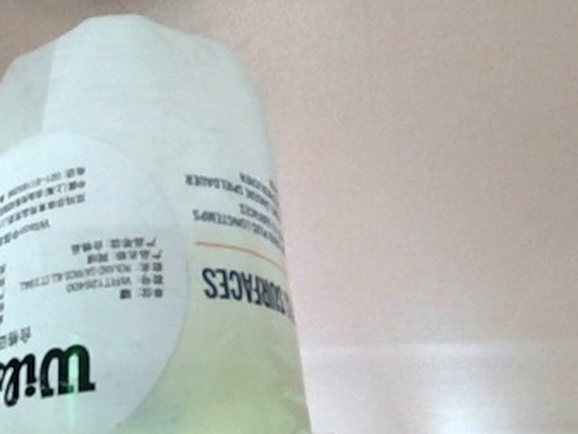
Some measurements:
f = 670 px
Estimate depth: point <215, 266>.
0.12 metres
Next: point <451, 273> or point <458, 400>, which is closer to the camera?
Point <451, 273>
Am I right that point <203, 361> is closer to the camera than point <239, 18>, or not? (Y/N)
Y
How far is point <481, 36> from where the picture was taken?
0.25 metres
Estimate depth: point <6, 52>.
0.23 metres
